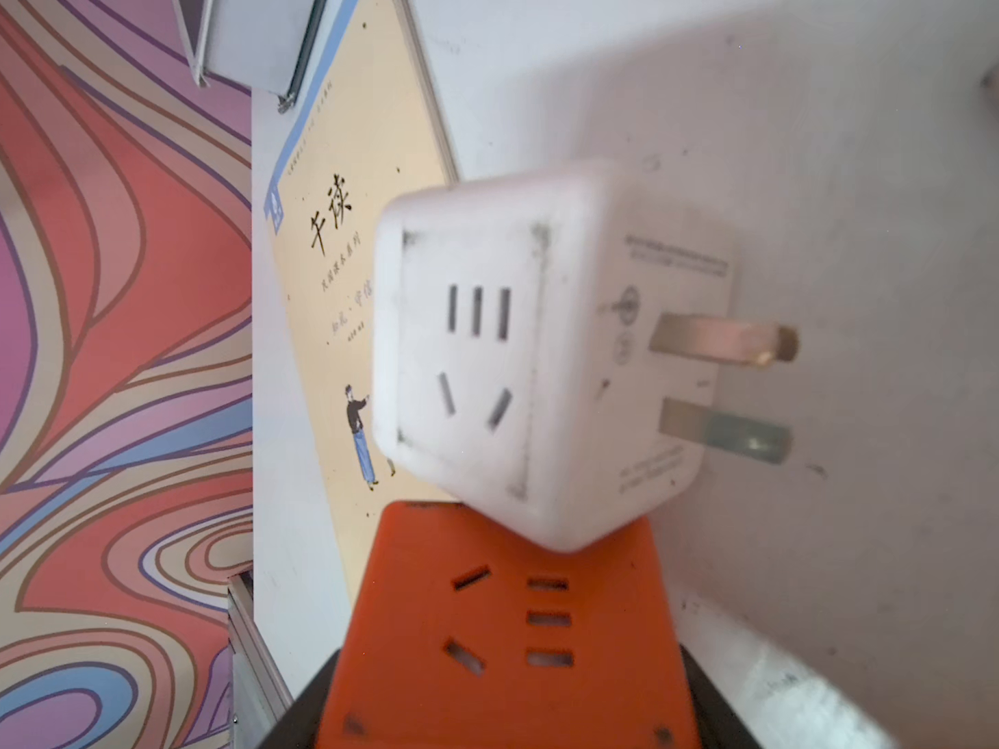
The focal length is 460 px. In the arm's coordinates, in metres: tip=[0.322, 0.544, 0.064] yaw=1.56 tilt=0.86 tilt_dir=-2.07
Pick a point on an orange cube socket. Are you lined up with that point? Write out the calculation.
Orange cube socket: pixel (511, 639)
Going straight down, the gripper lands at: (629, 595)
Gap right in the picture ~ 0.015 m (measured parallel to the ground, though from here the point appears left of the landing spot)
Gap up in the picture ~ 0.019 m (measured parallel to the ground, though from here the point appears below the landing spot)
Picture right, in the arm's axes = (cos(yaw), sin(yaw)) = (cos(1.56), sin(1.56)) = (0.011, 1.000)
Picture up, in the arm's axes = (-sin(yaw), cos(yaw)) = (-1.000, 0.011)
Move = gap right * picture right + gap up * picture up = 0.015 * (0.011, 1.000) + 0.019 * (-1.000, 0.011) = (-0.019, 0.015) m
Target = tip + move = (0.322, 0.544) + (-0.019, 0.015) = (0.303, 0.559) m
Length of the move = sqrt((-0.019)**2 + 0.015**2) = 0.024 m
Lined up (within 0.02 m)? 0.024 >= 0.02, so no
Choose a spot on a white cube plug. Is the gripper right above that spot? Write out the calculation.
White cube plug: pixel (511, 356)
Going straight down, the gripper lands at: (629, 595)
Gap right in the picture ~ 0.009 m (measured parallel to the ground, though from here the point appears left of the landing spot)
Gap up in the picture ~ 0.060 m
Picture right, in the arm's axes = (cos(yaw), sin(yaw)) = (cos(1.56), sin(1.56)) = (0.011, 1.000)
Picture up, in the arm's axes = (-sin(yaw), cos(yaw)) = (-1.000, 0.011)
Move = gap right * picture right + gap up * picture up = 0.009 * (0.011, 1.000) + 0.060 * (-1.000, 0.011) = (-0.060, 0.010) m
Target = tip + move = (0.322, 0.544) + (-0.060, 0.010) = (0.262, 0.554) m
Length of the move = sqrt((-0.060)**2 + 0.010**2) = 0.061 m
Lined up (within 0.02 m)? 0.061 >= 0.02, so no
